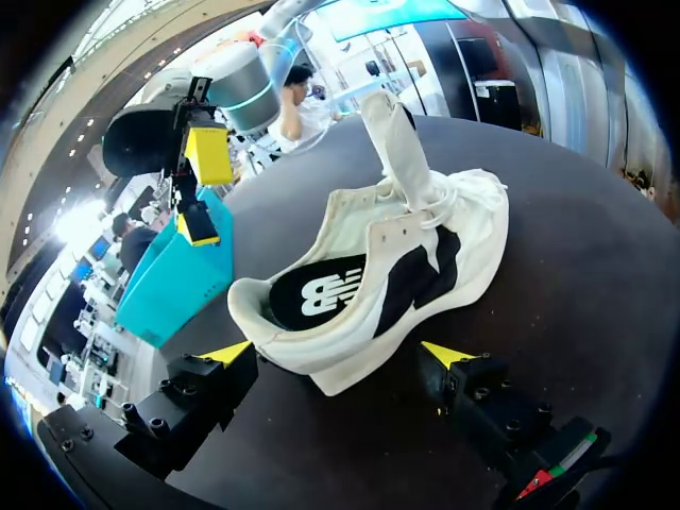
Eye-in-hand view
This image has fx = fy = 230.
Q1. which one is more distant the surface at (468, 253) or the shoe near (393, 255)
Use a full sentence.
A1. Comparing the shoe near (393, 255) and the surface at (468, 253), the more distant object is the surface at (468, 253).

